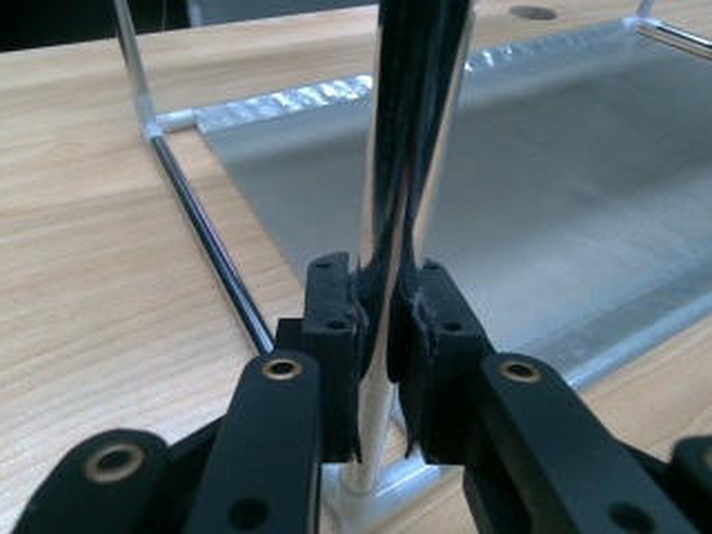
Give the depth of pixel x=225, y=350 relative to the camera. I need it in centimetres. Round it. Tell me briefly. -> Looks like 19 cm.
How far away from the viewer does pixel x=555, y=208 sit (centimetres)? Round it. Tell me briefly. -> About 27 cm.
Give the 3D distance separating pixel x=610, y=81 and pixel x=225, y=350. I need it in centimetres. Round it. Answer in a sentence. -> That's roughly 38 cm.
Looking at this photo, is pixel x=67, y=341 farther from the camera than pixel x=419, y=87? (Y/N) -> Y
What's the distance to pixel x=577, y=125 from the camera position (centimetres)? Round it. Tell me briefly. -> Looks like 35 cm.
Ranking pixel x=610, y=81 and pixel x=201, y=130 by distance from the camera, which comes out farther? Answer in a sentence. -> I'd go with pixel x=610, y=81.
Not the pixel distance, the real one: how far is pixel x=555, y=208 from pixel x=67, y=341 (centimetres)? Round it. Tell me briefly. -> Roughly 25 cm.
